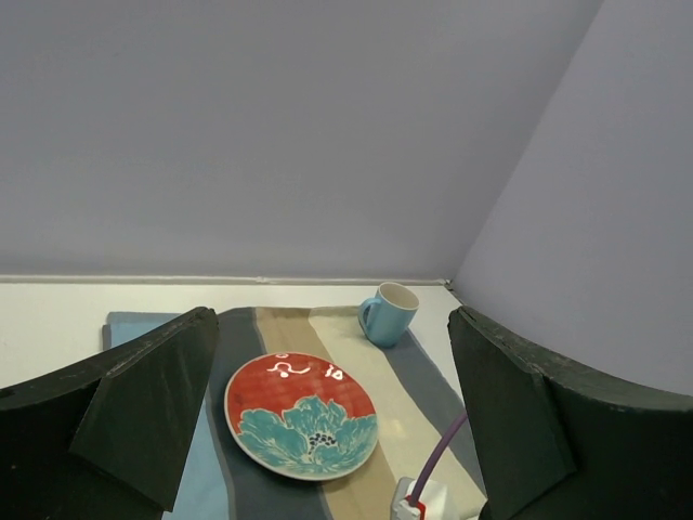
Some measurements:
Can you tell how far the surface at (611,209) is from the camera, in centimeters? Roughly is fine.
Roughly 83 centimeters.
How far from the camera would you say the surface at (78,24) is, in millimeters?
The surface at (78,24) sits about 521 millimeters away.
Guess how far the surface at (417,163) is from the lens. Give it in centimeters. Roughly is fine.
About 88 centimeters from the camera.
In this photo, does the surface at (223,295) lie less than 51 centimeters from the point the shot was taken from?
No
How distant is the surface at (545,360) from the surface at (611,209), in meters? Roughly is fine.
The distance is about 0.88 meters.
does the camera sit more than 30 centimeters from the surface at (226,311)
Yes
